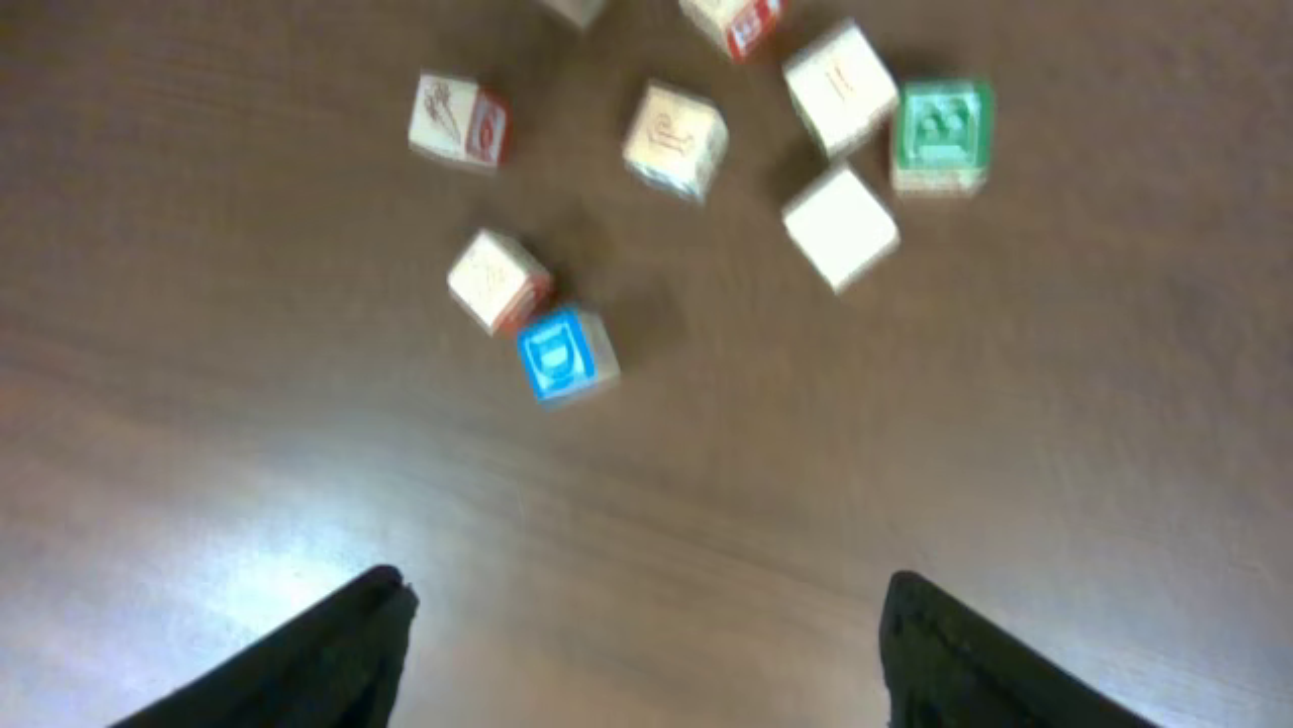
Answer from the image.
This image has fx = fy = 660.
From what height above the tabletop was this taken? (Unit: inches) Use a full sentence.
The lens's height over the tabletop is 11 inches.
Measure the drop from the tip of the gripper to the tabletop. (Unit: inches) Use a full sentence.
The fingertips are 8 inches off the tabletop.
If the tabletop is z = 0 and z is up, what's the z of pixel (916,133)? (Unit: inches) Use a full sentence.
Pixel (916,133) is 1 inch above the tabletop.
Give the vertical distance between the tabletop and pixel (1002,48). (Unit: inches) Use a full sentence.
Measured up from the tabletop, pixel (1002,48) is at 0 inches.
